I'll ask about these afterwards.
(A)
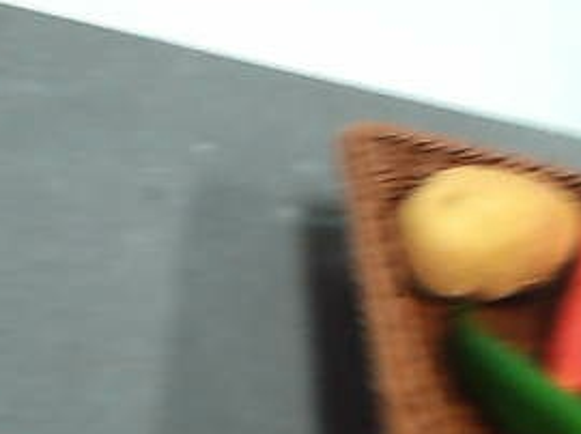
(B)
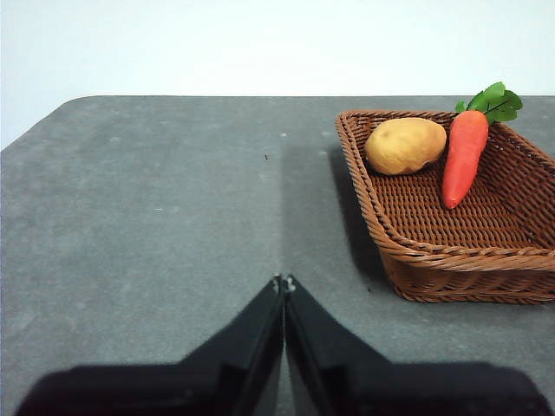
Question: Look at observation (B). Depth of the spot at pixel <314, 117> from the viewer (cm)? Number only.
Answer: 63.8

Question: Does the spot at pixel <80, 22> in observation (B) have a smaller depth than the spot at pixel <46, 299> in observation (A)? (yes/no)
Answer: No

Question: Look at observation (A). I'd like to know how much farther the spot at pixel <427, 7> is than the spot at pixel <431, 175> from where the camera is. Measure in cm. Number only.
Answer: 26.2

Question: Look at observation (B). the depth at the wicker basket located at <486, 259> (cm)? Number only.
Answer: 23.9

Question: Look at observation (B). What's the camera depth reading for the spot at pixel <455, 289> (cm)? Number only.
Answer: 27.9

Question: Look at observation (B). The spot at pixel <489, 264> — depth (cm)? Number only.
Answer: 23.9

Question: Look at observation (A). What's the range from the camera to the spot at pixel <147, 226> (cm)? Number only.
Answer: 46.7

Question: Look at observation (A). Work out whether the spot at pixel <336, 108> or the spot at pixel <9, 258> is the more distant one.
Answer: spot at pixel <336, 108>

